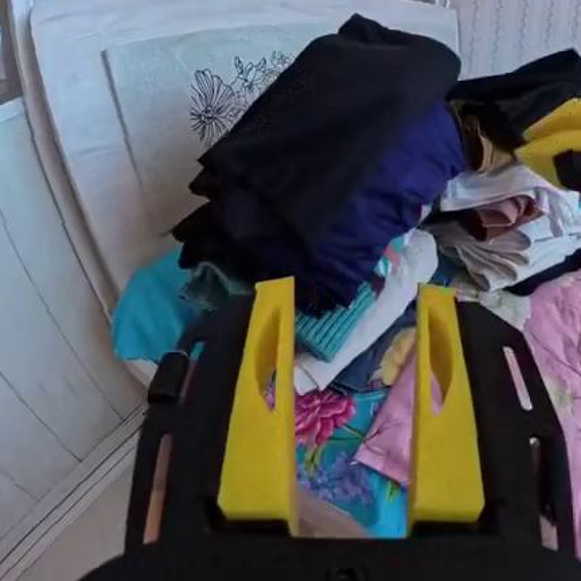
**Question:** From the camera's point of view, is pixel (517, 30) or pixel (86, 292) farther away?
**Answer:** Pixel (517, 30)

**Question:** Distance between pixel (86, 292) and pixel (82, 260) please
A rough figure will do.
**Answer:** 11 centimetres

**Question:** Which is closer to the camera if you compare pixel (314, 398) and pixel (511, 6)?
**Answer:** Pixel (314, 398)

**Question:** Estimate depth: pixel (82, 260). A rough figure will do.
**Answer:** 94 centimetres

**Question:** Say how far pixel (350, 386) is from pixel (517, 30). A rough figure will do.
**Answer:** 216 centimetres

**Question:** Depth of pixel (514, 197) from the viewer? A rough figure will do.
**Answer:** 54 centimetres

